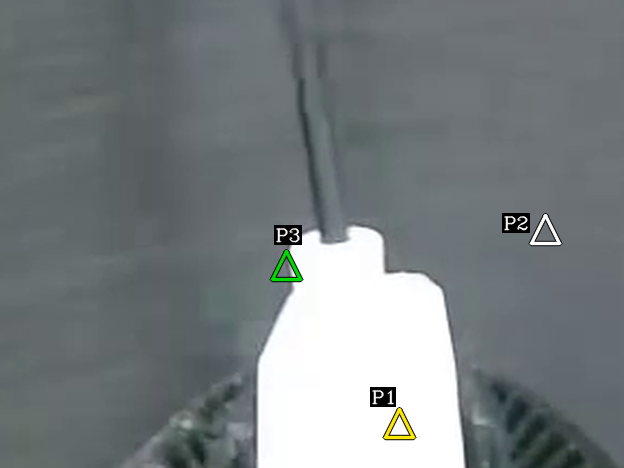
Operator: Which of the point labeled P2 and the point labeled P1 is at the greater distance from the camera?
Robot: The point labeled P2
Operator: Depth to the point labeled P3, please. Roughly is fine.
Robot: 15 cm
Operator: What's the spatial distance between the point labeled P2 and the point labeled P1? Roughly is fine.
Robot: 6 cm
